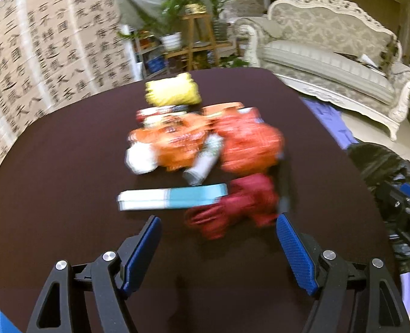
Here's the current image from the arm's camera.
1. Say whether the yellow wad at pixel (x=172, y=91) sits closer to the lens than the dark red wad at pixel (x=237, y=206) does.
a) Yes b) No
b
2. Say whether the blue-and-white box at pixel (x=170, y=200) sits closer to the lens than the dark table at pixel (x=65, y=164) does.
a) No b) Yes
b
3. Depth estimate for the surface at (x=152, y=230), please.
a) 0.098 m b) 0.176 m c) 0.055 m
a
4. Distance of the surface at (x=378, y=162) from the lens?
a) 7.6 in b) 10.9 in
b
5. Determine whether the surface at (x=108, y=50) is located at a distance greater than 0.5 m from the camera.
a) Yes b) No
a
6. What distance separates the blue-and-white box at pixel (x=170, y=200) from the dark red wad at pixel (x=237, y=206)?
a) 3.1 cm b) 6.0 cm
b
